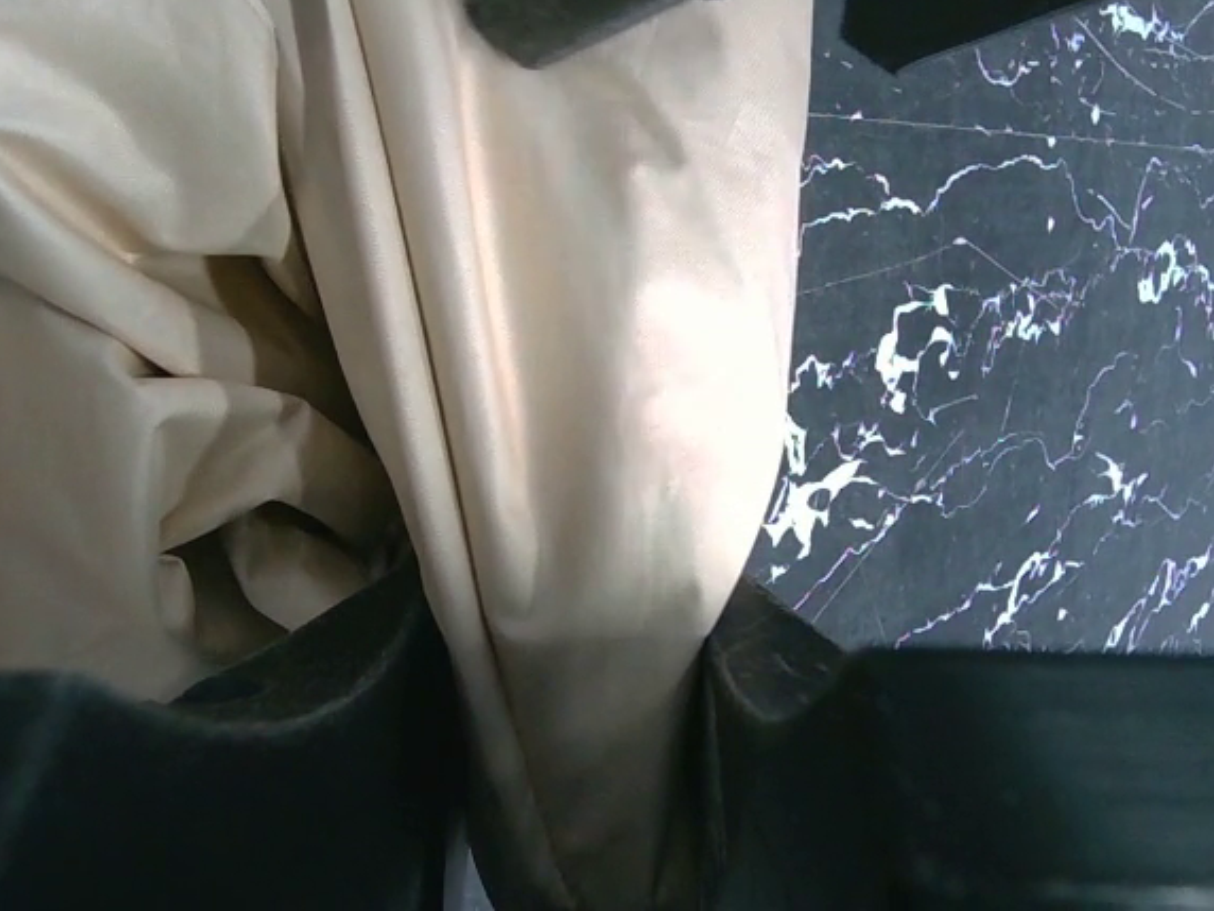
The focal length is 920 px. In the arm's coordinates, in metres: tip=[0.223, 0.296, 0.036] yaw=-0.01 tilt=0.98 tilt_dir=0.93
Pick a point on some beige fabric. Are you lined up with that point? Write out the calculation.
Beige fabric: pixel (232, 158)
Spot straight below the gripper: (489, 493)
Error right in the image ≈ -0.058 m
Error up in the image ≈ 0.049 m
Image right, in the arm's axes = (cos(yaw), sin(yaw)) = (cos(-0.01), sin(-0.01)) = (1.000, -0.010)
Image up, in the arm's axes = (-sin(yaw), cos(yaw)) = (0.010, 1.000)
Move = error right · image right + error up · image up = -0.058 · (1.000, -0.010) + 0.049 · (0.010, 1.000) = (-0.058, 0.050) m
New position = tip + move = (0.223, 0.296) + (-0.058, 0.050) = (0.165, 0.346) m
Distance to move = √((-0.058)² + 0.050²) = 0.077 m
Lined up (within 0.02 m)? 0.077 ≥ 0.02, so no
